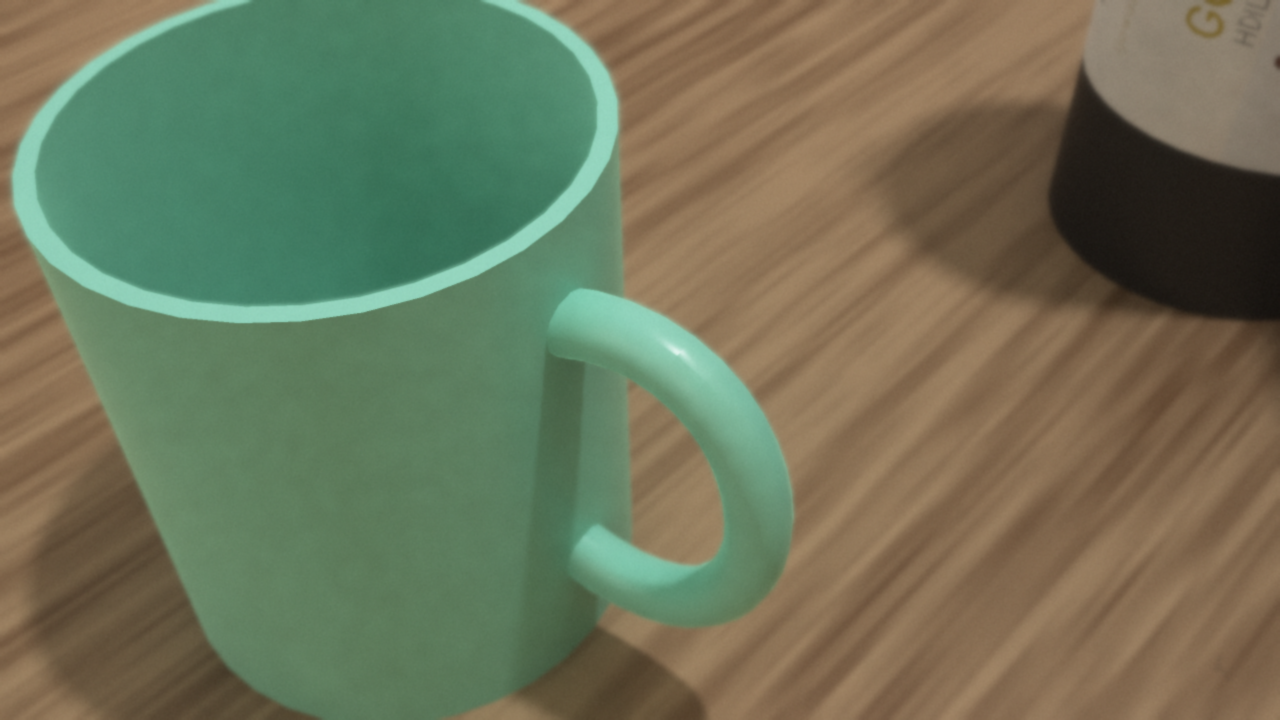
depth order the mug near [401, 417] vs point [355, 37] - farther ... point [355, 37]
nearer item, point [181, 19] vs point [1059, 337] ... point [181, 19]
larger camera distance point [283, 311] or point [398, 525] ... point [398, 525]
point [620, 457] range from camera (centimetres) ... 22.0
